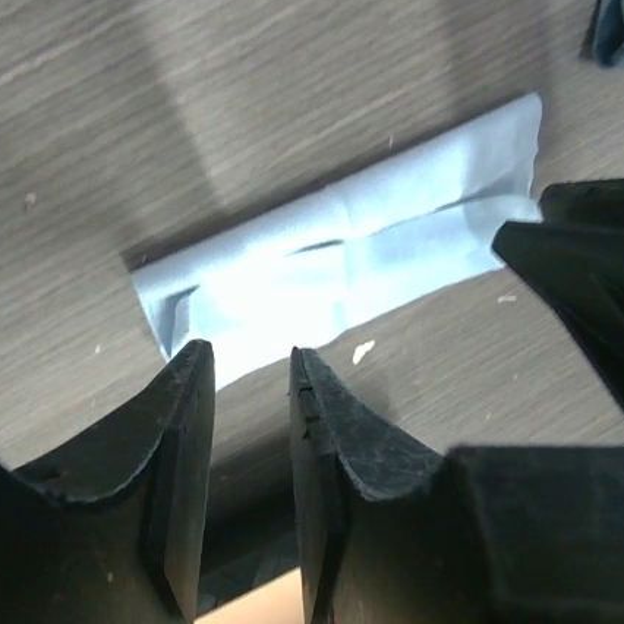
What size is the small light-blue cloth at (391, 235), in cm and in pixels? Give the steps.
Actual size ≈ 13.6 cm
Endpoints: (157, 340), (533, 172)
Size in the image = √((533 − 157)² + (340 − 172)²) = 412 px
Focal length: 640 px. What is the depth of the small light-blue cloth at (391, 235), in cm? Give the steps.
Depth = focal length × actual size ÷ size in the image = 640 × 13.6 ÷ 412 = 21.1 cm
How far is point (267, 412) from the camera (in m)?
0.23
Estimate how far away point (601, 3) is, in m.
0.19
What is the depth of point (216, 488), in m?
0.24
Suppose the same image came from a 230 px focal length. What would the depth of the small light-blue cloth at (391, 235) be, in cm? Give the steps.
Depth = focal length × actual size ÷ size in the image = 230 × 13.6 ÷ 412 = 7.6 cm
